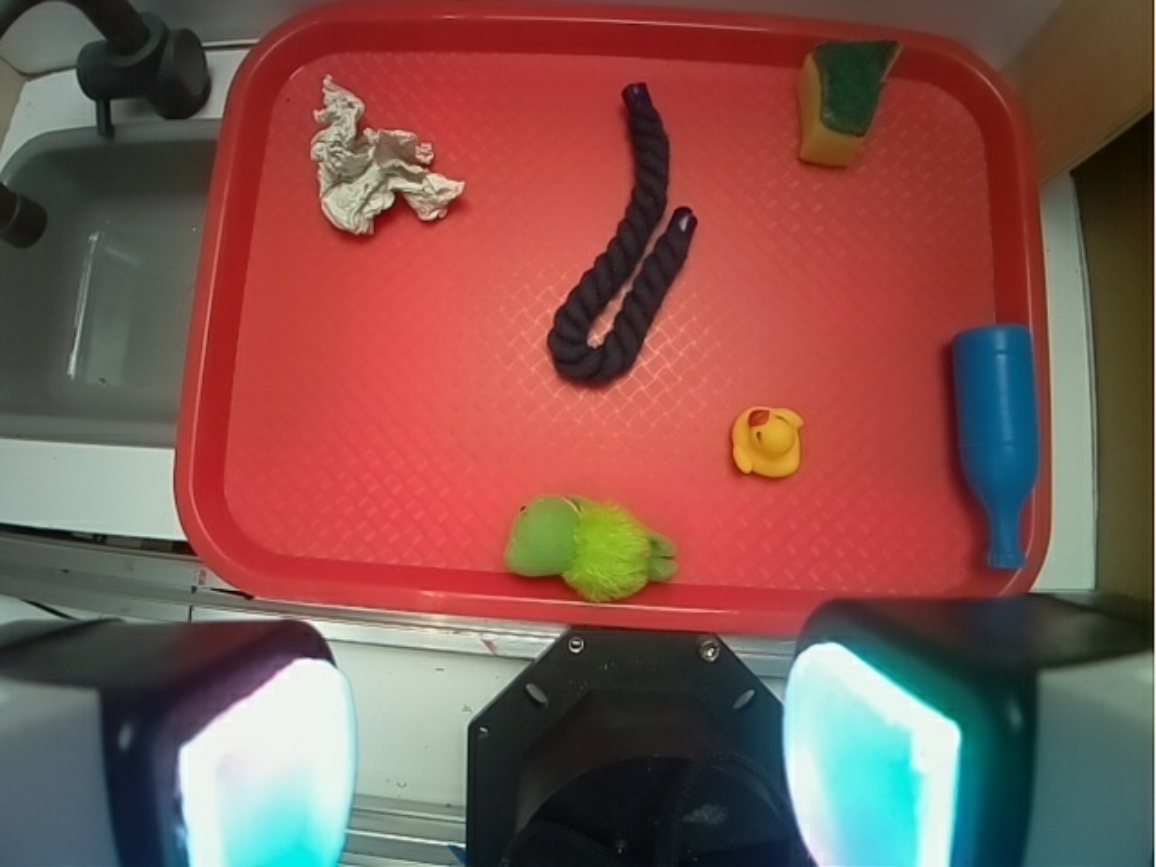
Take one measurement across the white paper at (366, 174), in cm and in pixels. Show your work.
Physical size ≈ 5.4 cm
Edges: (333, 223), (396, 131)
Size in the image = sqrt((396 - 333)^2 + (223 - 131)^2) = 112 px
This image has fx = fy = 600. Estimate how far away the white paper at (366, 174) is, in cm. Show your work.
Depth = focal length * physical size / size in the image = 600 * 5.4 / 112 = 28.9 cm
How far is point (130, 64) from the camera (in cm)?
27.9
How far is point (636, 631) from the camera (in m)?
0.26
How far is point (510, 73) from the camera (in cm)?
30.6
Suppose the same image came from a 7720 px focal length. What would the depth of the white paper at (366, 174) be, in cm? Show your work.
Depth = focal length * physical size / size in the image = 7720 * 5.4 / 112 = 372.2 cm
